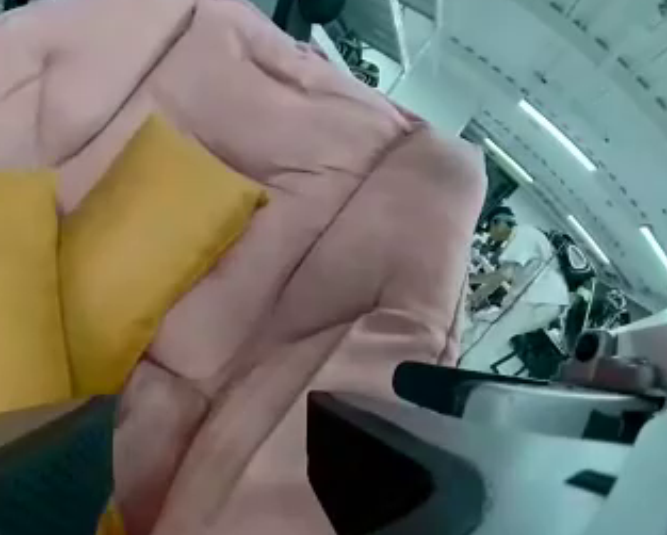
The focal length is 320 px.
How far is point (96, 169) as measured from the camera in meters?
0.320

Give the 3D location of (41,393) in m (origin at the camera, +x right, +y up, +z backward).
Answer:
(-0.193, -0.097, -0.156)

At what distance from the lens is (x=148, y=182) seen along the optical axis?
280mm

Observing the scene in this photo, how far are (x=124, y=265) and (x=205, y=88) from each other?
0.933 ft

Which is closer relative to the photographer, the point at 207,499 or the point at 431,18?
the point at 207,499

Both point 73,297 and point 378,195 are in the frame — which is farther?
point 378,195

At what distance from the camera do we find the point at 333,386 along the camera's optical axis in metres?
0.279

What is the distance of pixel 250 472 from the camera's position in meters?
0.208

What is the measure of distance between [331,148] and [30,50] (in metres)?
0.406

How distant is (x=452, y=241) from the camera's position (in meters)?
0.390

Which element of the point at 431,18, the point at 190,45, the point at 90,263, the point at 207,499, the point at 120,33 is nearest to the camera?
the point at 207,499

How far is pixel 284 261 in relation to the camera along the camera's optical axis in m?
0.416

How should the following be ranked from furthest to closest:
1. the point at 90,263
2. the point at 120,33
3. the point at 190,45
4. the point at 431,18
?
the point at 431,18
the point at 190,45
the point at 120,33
the point at 90,263

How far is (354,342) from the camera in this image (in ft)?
1.030

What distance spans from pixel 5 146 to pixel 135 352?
10.80 inches

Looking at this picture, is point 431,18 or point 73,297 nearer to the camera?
point 73,297

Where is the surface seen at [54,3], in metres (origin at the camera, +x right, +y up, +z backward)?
(-0.305, 0.327, -0.212)

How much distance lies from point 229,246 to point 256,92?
8.56 inches

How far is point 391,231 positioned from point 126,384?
34.8cm

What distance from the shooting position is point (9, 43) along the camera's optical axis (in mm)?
178

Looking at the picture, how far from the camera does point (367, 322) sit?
335 millimetres

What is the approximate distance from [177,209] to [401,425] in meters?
0.295

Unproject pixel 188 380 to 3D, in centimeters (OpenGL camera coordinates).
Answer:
(-15.7, -13.4, -33.4)
